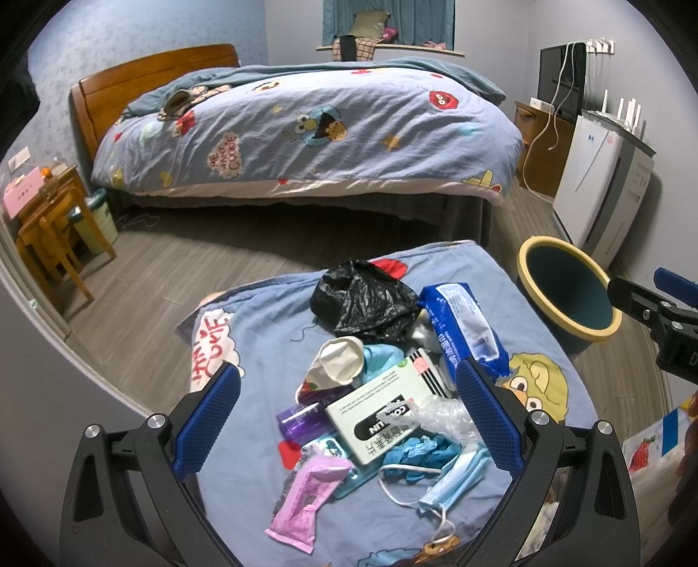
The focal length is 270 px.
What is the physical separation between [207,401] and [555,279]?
2.217ft

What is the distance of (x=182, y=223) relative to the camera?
101.6cm

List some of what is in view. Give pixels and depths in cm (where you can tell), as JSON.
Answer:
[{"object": "purple bottle", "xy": [301, 421], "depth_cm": 24.7}, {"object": "pink sachet", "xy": [305, 497], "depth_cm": 19.4}, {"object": "face mask", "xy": [454, 480], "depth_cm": 18.8}, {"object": "blue wet-wipe pack", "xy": [466, 323], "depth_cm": 29.0}, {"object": "white-and-green carton", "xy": [384, 410], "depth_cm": 24.8}, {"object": "wooden stool", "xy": [52, 236]}]

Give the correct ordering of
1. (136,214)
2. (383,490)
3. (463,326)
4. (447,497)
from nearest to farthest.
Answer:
1. (447,497)
2. (383,490)
3. (463,326)
4. (136,214)

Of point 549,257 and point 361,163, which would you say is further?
point 361,163

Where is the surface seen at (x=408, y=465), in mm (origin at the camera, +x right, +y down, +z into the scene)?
(57, 170, 213)

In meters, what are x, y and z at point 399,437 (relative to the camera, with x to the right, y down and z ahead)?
(0.050, 0.150, 0.236)

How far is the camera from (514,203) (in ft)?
3.643

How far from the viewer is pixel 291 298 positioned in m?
0.386

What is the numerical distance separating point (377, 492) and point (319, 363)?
151mm

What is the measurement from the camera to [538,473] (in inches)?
1.64

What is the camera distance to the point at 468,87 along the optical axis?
567 mm

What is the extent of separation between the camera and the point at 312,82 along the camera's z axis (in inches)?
23.87

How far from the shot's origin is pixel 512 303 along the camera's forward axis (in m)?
0.377

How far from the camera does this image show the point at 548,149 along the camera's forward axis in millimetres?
1020

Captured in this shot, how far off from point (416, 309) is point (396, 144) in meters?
0.425

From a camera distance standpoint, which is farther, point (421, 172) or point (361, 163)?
point (361, 163)

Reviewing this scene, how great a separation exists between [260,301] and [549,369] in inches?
17.04
